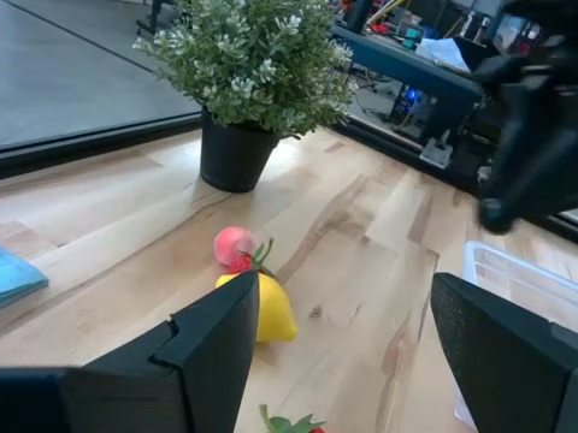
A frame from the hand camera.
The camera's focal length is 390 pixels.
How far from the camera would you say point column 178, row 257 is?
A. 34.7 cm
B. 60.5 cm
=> A
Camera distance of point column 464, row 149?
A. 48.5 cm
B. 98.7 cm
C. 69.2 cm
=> C
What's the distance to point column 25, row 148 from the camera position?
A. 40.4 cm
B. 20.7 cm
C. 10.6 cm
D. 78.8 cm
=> A
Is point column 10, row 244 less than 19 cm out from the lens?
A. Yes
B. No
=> B
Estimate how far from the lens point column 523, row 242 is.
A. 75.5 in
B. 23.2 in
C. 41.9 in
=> B
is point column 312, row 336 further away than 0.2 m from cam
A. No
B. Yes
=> B
